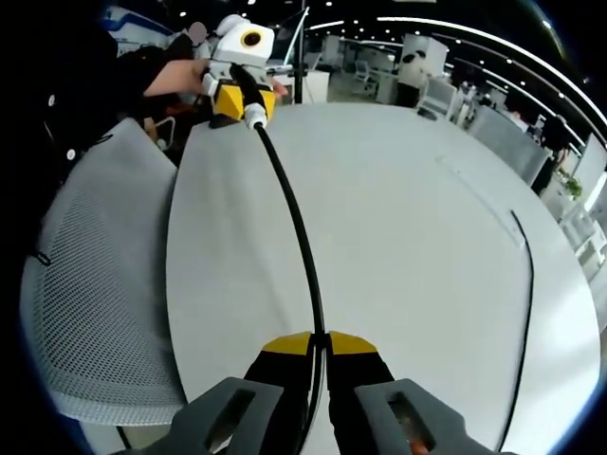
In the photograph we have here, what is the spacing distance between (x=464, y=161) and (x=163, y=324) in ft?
2.438

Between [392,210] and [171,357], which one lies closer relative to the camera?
[171,357]

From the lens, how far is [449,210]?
0.284 m

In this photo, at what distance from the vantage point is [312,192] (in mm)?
287

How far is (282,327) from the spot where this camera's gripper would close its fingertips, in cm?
5.8

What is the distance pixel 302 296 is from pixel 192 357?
0.129 metres

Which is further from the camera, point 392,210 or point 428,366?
point 392,210

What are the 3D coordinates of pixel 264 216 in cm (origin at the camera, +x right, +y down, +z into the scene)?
(-6.1, -2.5, 25.4)

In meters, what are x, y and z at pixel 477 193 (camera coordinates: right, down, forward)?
(0.374, -0.095, 0.333)

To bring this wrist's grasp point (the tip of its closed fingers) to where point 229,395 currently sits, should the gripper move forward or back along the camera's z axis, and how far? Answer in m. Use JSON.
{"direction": "back", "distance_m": 0.078}

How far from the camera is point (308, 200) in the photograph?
0.276m

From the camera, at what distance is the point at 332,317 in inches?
7.02

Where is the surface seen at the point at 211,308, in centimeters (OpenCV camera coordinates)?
(-10.0, 7.3, 17.5)

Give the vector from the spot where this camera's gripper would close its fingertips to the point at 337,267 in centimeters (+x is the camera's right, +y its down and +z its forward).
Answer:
(2.3, -2.8, 8.7)

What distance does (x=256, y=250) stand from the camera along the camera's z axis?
22.1 cm

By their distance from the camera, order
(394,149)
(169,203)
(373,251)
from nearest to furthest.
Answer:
(373,251) → (169,203) → (394,149)

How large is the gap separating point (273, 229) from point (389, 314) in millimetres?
162

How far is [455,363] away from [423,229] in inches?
7.23

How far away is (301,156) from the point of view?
352mm

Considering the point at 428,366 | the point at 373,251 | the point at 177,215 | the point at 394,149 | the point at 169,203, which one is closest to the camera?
the point at 428,366

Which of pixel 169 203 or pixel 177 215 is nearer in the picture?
pixel 177 215

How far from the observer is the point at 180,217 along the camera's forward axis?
0.249 m

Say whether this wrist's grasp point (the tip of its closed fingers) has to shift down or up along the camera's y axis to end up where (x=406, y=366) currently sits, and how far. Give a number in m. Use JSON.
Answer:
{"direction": "down", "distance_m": 0.061}

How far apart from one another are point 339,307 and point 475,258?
223mm

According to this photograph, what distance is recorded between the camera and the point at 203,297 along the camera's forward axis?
181 millimetres

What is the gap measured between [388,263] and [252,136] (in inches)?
15.71

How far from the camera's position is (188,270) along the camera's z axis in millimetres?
198
